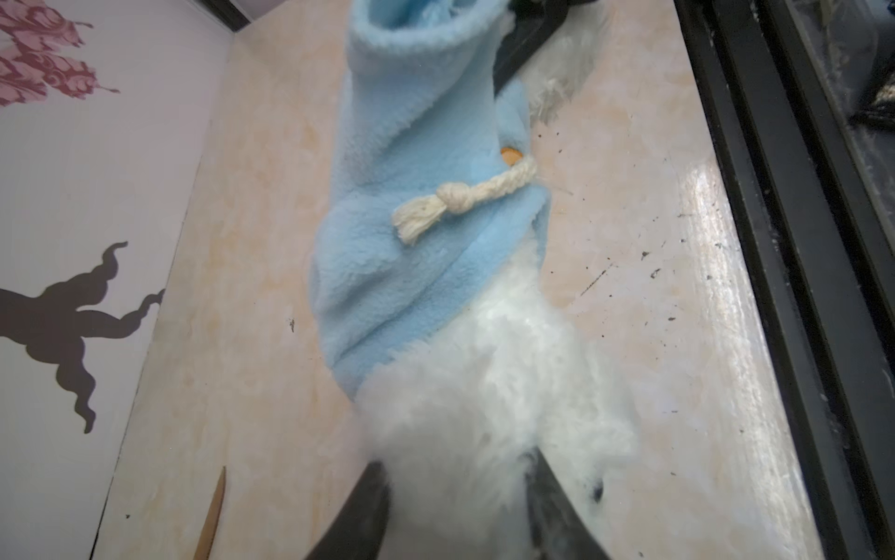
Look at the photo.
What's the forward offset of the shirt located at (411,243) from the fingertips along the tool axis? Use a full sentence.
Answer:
Along where the gripper points, the separation between its tips and the shirt located at (411,243) is 18 millimeters.
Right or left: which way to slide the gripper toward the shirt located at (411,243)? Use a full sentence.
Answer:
To line up with the shirt located at (411,243), the gripper must shift left.
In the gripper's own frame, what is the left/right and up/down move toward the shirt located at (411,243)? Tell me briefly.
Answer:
Go 10 millimeters left and 54 millimeters up.
